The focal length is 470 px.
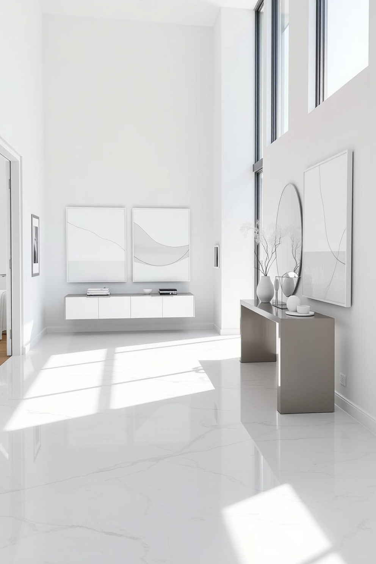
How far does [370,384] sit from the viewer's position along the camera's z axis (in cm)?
334

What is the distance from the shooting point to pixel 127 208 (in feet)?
25.1

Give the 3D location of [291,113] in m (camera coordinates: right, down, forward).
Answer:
(1.11, -1.80, 5.00)

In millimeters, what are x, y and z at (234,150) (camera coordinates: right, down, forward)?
(735, -2067, 7328)

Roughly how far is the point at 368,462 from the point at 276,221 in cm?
324

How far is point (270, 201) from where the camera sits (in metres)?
5.73

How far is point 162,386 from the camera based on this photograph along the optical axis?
4.46 meters

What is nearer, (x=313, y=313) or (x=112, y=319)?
(x=313, y=313)

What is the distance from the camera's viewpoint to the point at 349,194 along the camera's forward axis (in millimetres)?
3619

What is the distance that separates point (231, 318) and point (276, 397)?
338 centimetres

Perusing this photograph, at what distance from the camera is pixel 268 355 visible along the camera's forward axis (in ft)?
17.6

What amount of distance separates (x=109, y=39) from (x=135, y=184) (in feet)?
7.72

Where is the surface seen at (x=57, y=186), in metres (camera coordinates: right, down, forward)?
(-2.10, -1.53, 7.48)

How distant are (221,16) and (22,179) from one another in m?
4.07

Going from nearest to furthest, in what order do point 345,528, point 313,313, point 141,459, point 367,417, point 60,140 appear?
point 345,528
point 141,459
point 367,417
point 313,313
point 60,140

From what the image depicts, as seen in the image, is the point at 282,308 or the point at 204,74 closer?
the point at 282,308

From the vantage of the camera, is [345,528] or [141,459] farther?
[141,459]

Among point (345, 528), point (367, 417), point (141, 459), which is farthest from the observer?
point (367, 417)

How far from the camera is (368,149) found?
3369 mm

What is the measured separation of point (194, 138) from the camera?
779 cm

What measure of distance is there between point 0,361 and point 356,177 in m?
4.39

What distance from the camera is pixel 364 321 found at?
3.44 meters

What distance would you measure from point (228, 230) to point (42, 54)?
13.2ft
